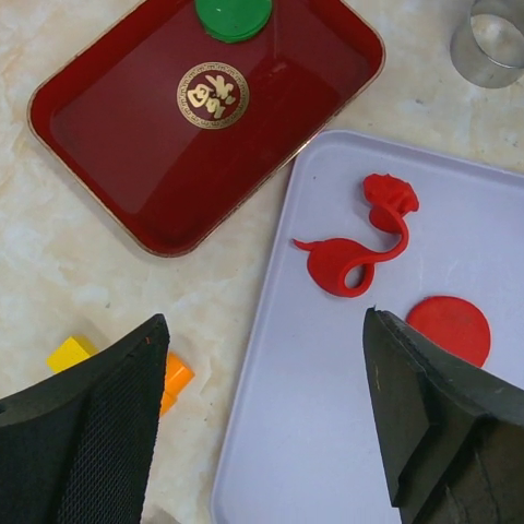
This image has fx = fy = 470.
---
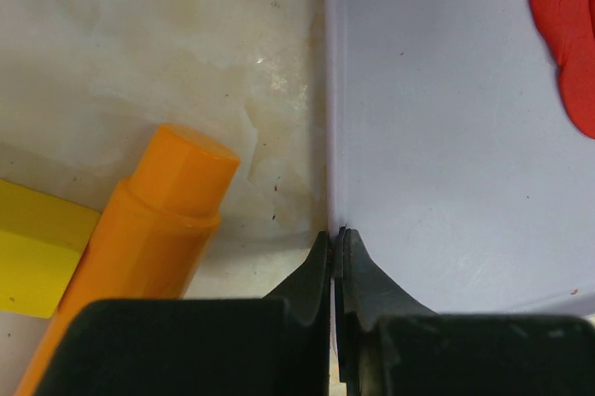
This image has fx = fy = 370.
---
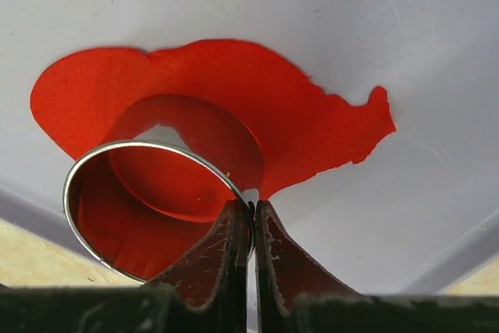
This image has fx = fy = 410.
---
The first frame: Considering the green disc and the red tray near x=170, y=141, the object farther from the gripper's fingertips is the green disc.
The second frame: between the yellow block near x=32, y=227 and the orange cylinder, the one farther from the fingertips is the yellow block.
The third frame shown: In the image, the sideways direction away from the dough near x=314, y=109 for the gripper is left.
